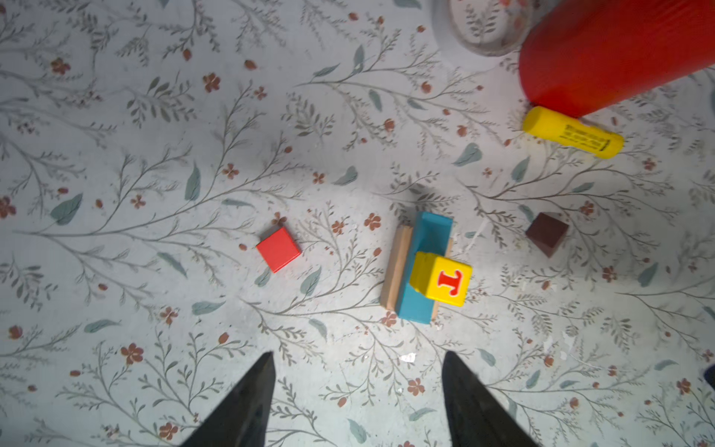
Query: With a gradient filter shading the upper part of the frame, which of the red cube at pixel (279, 250) or the yellow printed tube receives heavier shading?
Result: the yellow printed tube
Query: To shift the view from the yellow printed tube toward the red cube at pixel (279, 250), should the camera pan left or right?
Result: left
Query: Coming at the yellow printed tube from the side opposite the gripper: is that from the left or right in the image?
Result: right
